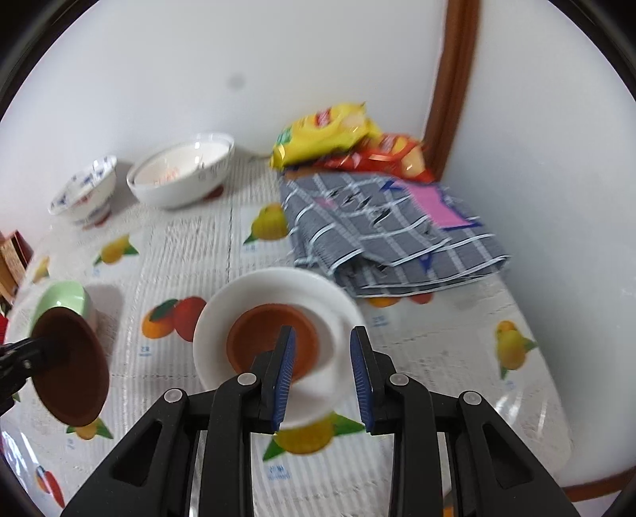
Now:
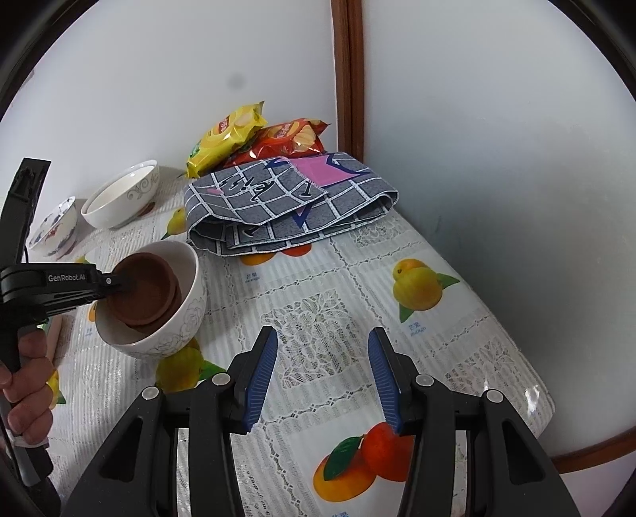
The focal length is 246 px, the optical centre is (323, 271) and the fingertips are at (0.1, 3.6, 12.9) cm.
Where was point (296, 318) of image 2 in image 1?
[429, 374]
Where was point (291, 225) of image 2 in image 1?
[418, 269]
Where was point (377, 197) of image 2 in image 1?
[497, 259]
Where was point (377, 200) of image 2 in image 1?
[495, 262]
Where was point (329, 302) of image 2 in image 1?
[454, 358]
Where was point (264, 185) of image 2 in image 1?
[382, 210]
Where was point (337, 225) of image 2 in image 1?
[458, 278]
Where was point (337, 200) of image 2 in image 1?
[458, 250]
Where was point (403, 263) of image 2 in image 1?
[502, 324]
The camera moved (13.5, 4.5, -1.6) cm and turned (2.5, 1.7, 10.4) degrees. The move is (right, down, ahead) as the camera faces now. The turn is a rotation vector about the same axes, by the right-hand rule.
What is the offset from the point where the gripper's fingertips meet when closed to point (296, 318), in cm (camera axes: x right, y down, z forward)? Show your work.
Same point in image 1: (429, 374)
Lens distortion: too large to triangulate
Estimated depth ≈ 21.9 cm
Right of the camera = (x - centre x) × depth / focal length = (296 - 323) × 21.9 / 246 = -2.4 cm
Down from the camera = (y - centre y) × depth / focal length = (318 - 271) × 21.9 / 246 = 4.2 cm
From the fingertips = (right, down, depth) - fingertips = (-2.4, 4.2, 21.9) - (0.1, 3.6, 12.9) = (-2.5, 0.6, 9.0) cm
If I closed now, would that point be between the fingertips? no
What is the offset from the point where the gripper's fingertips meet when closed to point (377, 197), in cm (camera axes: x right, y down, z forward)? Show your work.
Same point in image 1: (497, 259)
Lens distortion: too large to triangulate
Estimated depth ≈ 26.4 cm
Right of the camera ≈ 6.1 cm
Down from the camera ≈ -8.4 cm
From the fingertips = (right, down, depth) - fingertips = (6.1, -8.4, 26.4) - (0.1, 3.6, 12.9) = (6.0, -12.0, 13.5) cm
If I closed now, would that point be between the fingertips? no
